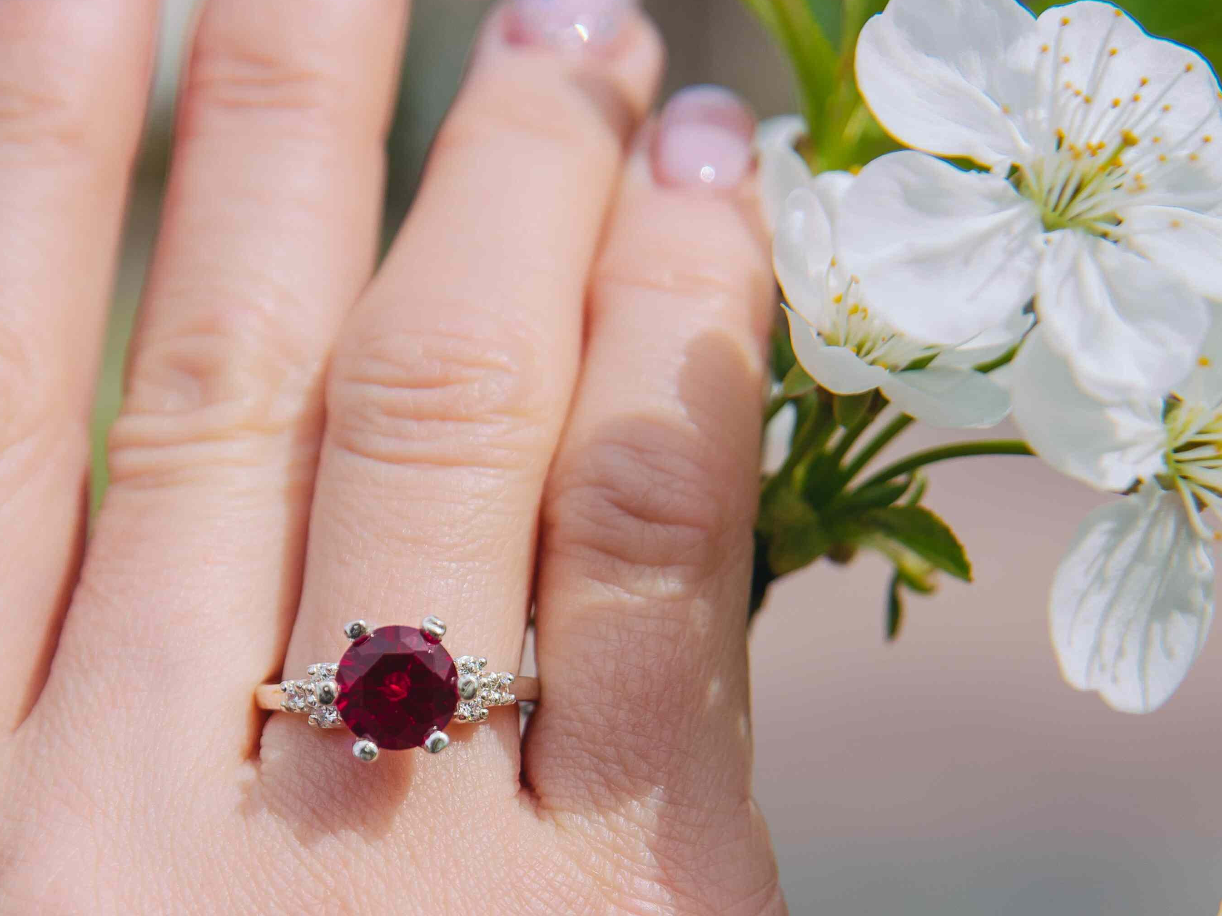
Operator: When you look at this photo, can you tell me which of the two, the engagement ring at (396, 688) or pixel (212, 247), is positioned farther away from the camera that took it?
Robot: Pixel (212, 247).
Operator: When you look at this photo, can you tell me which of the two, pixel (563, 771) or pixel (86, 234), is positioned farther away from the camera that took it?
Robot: Pixel (86, 234).
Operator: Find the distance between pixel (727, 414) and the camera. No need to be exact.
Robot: 0.18 meters.
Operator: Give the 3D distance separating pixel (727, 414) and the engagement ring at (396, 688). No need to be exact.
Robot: 0.04 meters.
